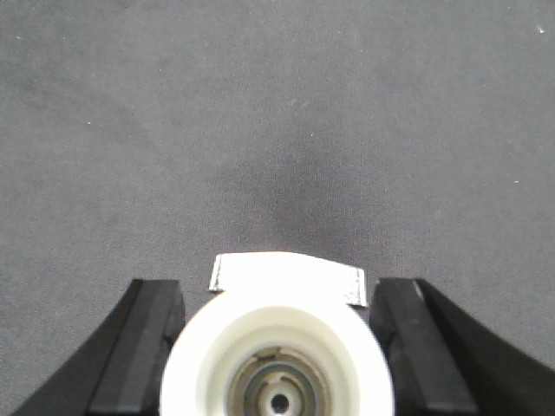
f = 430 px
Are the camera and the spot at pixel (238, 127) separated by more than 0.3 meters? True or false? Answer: True
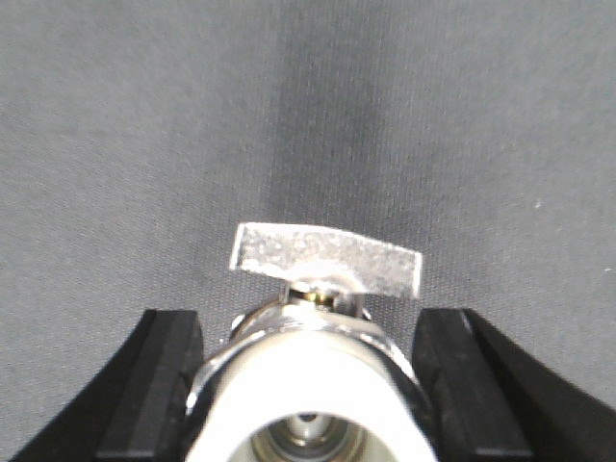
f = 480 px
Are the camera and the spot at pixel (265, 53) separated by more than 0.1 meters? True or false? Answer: True
